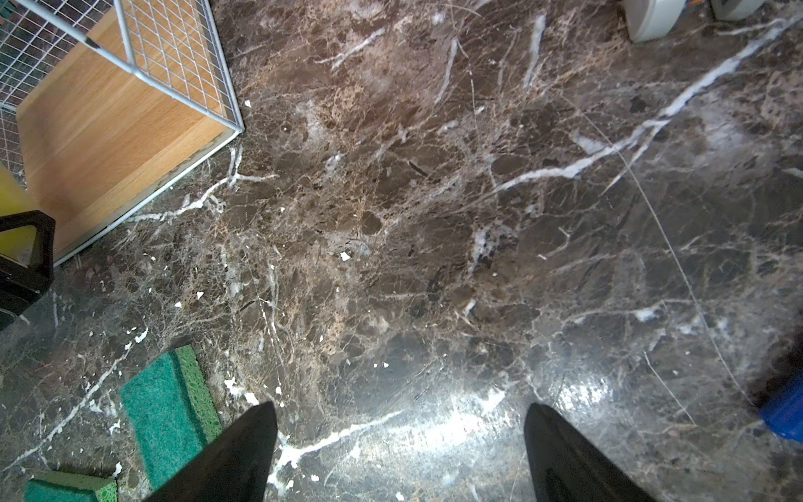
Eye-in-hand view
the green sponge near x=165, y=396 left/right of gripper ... left
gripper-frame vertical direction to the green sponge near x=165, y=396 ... down
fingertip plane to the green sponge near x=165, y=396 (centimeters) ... 10
